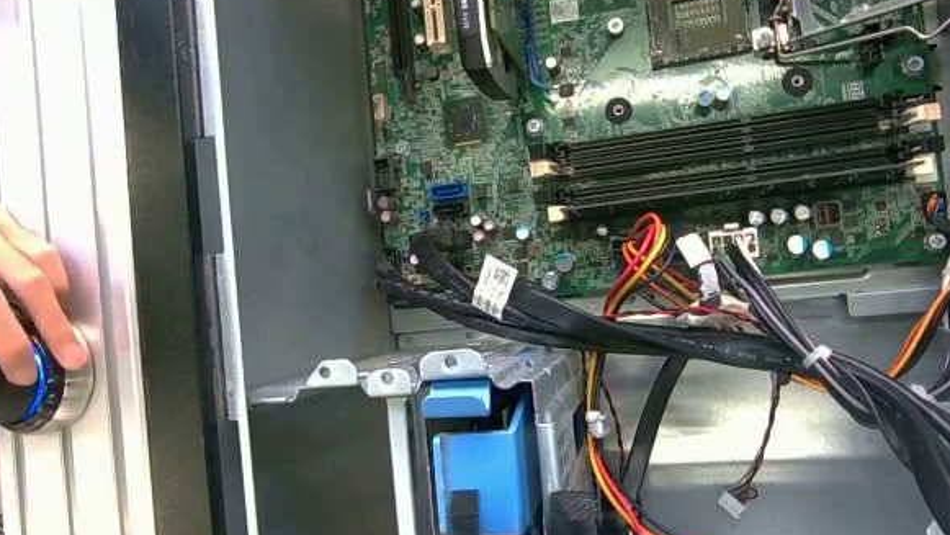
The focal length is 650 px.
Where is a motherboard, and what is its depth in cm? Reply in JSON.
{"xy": [579, 76], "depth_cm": 29.7}
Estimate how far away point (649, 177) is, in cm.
28.3
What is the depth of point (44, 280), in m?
0.37
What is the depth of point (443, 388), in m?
0.17
